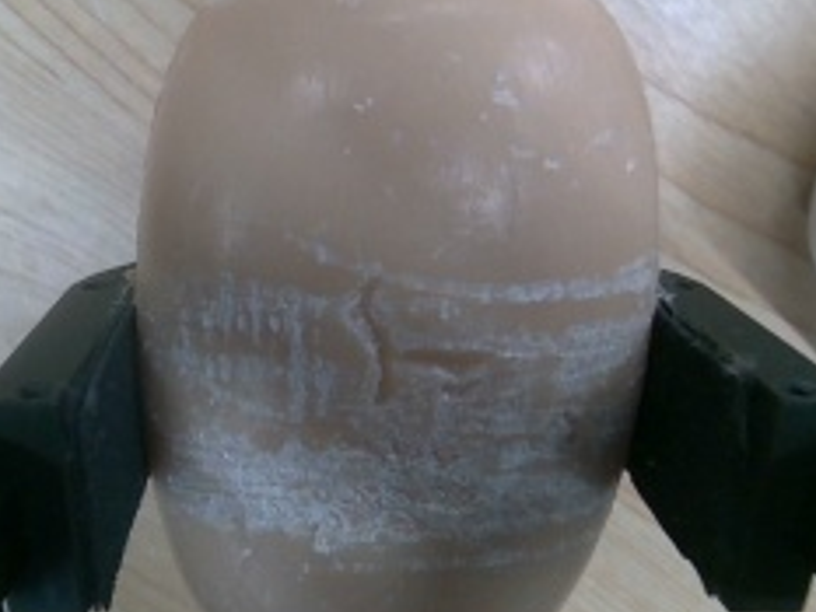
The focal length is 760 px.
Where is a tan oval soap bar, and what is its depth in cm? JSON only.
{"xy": [397, 267], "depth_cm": 6.3}
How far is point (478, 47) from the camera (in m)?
0.061
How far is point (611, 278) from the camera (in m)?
0.067
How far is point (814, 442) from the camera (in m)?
0.067
